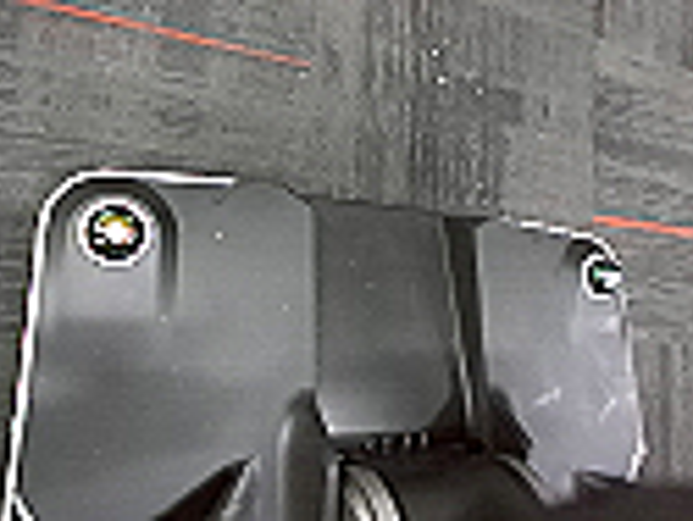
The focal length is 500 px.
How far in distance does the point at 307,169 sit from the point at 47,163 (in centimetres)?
35.8

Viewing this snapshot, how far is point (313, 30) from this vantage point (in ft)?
2.608

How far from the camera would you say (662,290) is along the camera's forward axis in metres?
1.114

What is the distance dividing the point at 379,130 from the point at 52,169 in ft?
1.619

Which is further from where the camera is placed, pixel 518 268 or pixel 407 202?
pixel 407 202

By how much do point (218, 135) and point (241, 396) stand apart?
426mm

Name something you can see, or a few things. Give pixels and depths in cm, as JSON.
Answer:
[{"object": "carpet floor", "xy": [279, 113], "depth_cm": 76.0}]

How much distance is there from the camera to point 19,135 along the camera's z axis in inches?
23.63

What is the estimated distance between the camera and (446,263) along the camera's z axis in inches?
22.77

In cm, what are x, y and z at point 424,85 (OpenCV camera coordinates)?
(13.5, -30.5, 88.4)

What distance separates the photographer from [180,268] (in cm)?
42.3

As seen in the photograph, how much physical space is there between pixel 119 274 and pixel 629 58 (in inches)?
46.14

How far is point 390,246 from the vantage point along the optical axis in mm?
553

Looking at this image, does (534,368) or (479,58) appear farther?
(479,58)

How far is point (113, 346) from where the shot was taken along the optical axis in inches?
15.47

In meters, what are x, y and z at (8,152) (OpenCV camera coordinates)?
(-0.418, -0.134, 0.594)

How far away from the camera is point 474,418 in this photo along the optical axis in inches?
21.52
